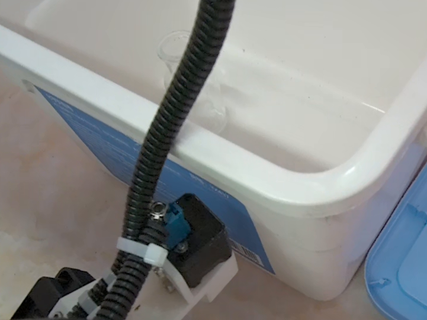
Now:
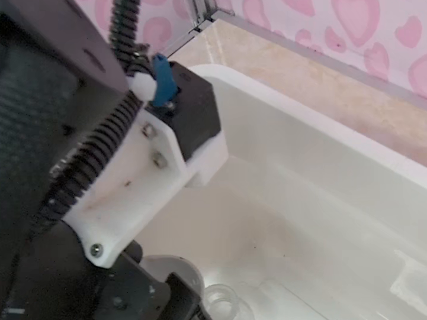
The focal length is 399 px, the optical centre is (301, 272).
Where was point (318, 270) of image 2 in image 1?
[276, 50]
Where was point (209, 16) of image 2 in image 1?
out of view
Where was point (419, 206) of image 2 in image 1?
out of view
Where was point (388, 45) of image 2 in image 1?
out of view
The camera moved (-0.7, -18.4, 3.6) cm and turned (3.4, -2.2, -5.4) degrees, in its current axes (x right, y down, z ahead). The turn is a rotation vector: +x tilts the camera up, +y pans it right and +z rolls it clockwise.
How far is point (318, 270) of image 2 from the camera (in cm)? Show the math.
In image 1: (276, 50)
Lens distortion: small, but non-square pixels can throw off triangulation
Depth by eye ≈ 37.8 cm
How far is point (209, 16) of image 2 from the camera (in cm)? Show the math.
In image 1: out of view, so can't triangulate
Depth by eye ≈ 67.0 cm
